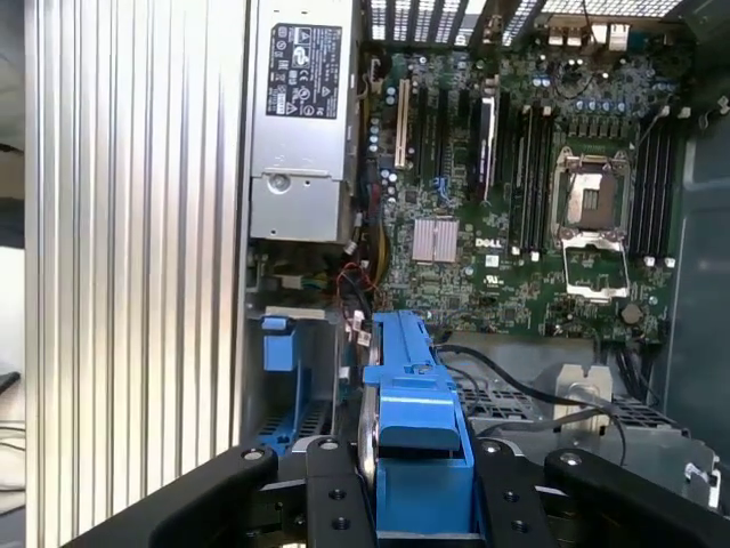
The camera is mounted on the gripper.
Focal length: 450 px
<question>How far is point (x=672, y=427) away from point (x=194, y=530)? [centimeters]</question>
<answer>I get 44.4 centimeters.</answer>
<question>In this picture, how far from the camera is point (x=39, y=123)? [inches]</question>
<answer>Roughly 19.2 inches.</answer>
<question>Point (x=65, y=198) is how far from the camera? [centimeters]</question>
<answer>Approximately 49.3 centimeters.</answer>
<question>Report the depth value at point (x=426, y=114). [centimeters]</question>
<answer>Depth: 45.4 centimeters.</answer>
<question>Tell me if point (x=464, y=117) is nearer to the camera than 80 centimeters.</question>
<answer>Yes.</answer>
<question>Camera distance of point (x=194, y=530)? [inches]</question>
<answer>I'd estimate 3.2 inches.</answer>
